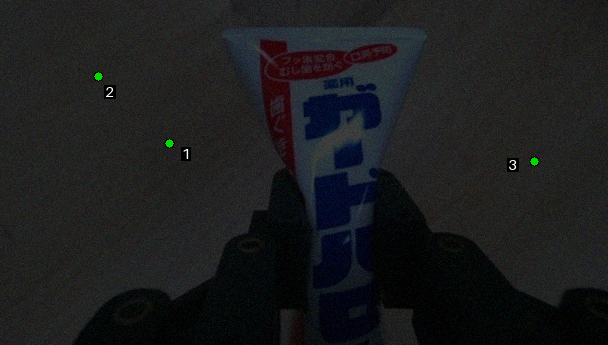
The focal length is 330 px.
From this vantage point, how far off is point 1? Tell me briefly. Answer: Roughly 8.7 in.
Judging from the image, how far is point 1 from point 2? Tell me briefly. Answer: Around 3.2 in.
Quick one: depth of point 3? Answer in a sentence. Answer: Point 3 sits about 8.7 in away.
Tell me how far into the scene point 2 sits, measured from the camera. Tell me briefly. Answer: Depth: 9.4 in.
